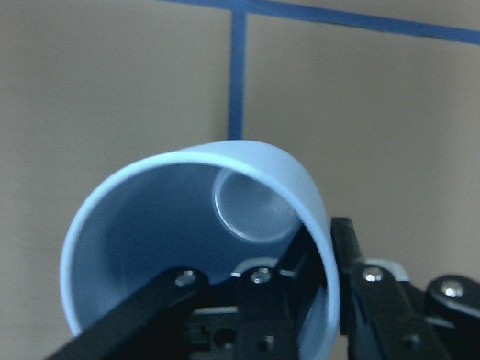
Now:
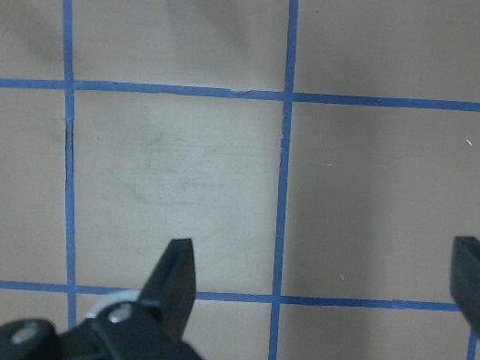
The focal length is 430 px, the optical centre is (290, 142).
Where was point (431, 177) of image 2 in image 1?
out of view
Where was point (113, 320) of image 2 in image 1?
on the gripper
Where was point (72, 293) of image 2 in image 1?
out of view
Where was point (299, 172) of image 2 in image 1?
out of view
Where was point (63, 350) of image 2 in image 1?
on the gripper
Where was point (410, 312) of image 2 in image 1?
out of view
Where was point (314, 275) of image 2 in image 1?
out of view
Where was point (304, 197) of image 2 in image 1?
out of view
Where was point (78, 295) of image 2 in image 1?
out of view
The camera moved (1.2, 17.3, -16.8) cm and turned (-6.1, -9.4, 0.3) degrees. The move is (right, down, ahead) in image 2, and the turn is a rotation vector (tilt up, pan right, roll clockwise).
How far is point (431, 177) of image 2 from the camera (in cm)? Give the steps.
Match in image 1: out of view, so can't triangulate
Depth ~ 48.7 cm
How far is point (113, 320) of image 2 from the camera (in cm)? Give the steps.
Match in image 1: it moves with the camera, so can't triangulate
Depth ~ 9.6 cm
